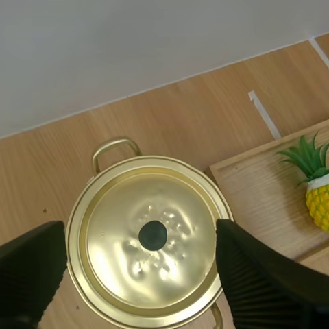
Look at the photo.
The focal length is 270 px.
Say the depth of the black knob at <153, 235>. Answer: Its depth is about 25.6 cm.
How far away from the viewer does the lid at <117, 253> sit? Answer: Depth: 26.3 cm.
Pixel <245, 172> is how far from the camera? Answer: I'd say 36.9 cm.
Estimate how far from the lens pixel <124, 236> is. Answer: Approximately 26.7 cm.
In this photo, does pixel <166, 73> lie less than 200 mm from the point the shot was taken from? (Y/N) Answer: N.
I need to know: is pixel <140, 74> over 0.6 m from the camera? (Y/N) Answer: N.
